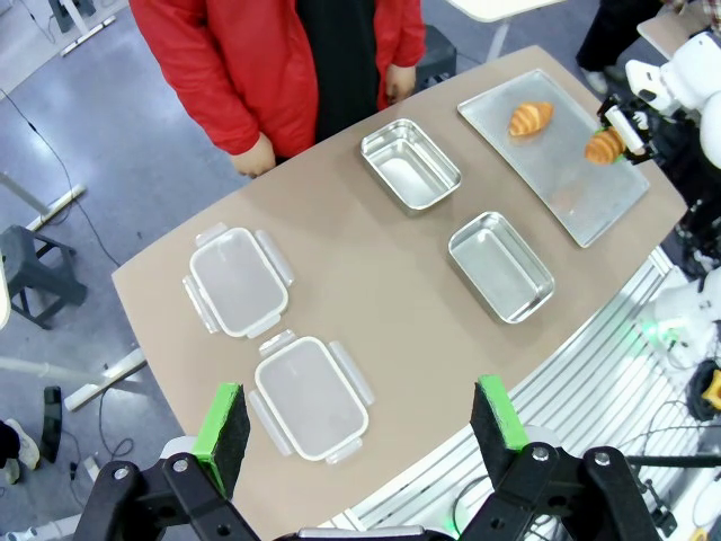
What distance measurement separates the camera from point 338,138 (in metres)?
0.805

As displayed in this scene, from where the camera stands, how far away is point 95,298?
63.34 inches

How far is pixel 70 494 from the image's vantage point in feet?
4.343

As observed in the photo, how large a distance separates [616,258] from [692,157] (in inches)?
71.39

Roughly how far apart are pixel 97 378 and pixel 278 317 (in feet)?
3.981

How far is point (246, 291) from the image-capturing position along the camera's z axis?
699 millimetres

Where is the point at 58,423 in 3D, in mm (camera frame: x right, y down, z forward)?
(-1375, 667, 1412)

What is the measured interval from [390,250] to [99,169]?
1.886m

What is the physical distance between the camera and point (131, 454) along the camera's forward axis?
4.613 ft

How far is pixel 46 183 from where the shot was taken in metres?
1.797

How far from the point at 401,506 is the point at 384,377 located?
0.289 m

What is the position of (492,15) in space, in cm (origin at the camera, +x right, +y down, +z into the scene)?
(38.1, -75.1, 96.5)

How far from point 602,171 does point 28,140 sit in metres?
2.976

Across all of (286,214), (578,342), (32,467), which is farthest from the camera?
(32,467)

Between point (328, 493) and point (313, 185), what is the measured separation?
554mm

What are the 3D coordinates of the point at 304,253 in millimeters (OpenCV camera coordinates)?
(-99, -42, 725)

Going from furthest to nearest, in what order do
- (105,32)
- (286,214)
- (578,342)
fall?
1. (105,32)
2. (578,342)
3. (286,214)

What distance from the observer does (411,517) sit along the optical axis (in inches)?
27.53

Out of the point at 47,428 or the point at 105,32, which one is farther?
the point at 105,32

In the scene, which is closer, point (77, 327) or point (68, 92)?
point (77, 327)

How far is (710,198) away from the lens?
1566 mm

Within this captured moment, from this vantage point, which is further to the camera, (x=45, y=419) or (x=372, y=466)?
(x=45, y=419)

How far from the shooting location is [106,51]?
7.066 feet
